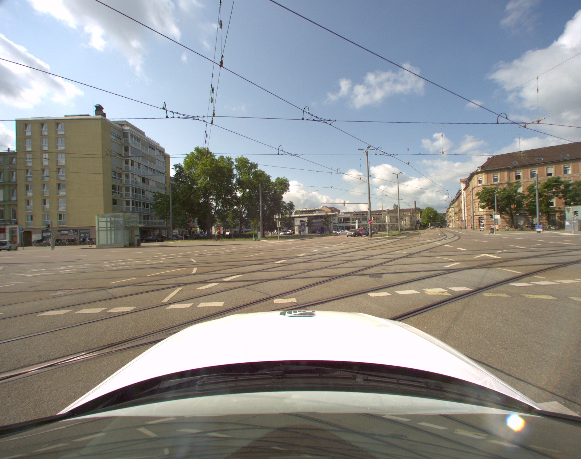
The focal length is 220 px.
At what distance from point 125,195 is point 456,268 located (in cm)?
5453

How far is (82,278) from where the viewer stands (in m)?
8.65

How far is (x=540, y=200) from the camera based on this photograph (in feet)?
150

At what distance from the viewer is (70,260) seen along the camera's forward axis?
16022 mm

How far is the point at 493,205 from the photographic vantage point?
50.5 m

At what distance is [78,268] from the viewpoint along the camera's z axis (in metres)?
11.6

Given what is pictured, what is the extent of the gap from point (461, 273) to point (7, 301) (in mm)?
12694

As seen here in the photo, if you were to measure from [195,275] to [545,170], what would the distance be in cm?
7765

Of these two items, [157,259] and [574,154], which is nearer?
[157,259]

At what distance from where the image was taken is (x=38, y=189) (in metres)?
39.9

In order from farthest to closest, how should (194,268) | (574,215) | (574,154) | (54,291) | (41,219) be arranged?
(574,154) > (41,219) > (574,215) > (194,268) > (54,291)

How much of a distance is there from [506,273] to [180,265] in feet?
42.7

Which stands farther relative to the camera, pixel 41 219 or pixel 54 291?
pixel 41 219

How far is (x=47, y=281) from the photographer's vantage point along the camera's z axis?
8.29m

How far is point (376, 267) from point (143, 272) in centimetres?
961

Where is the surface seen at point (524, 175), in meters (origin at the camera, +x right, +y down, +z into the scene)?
(56.08, -12.59, 53.06)

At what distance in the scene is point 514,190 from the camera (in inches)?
1782

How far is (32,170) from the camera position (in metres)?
40.0

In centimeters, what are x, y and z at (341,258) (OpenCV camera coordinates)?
(240, 155, 1124)

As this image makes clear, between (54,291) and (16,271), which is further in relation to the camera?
(16,271)

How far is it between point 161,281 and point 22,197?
56606mm

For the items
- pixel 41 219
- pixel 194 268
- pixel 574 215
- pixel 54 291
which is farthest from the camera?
pixel 41 219

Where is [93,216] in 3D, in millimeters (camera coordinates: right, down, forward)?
(-36500, -2111, 39501)
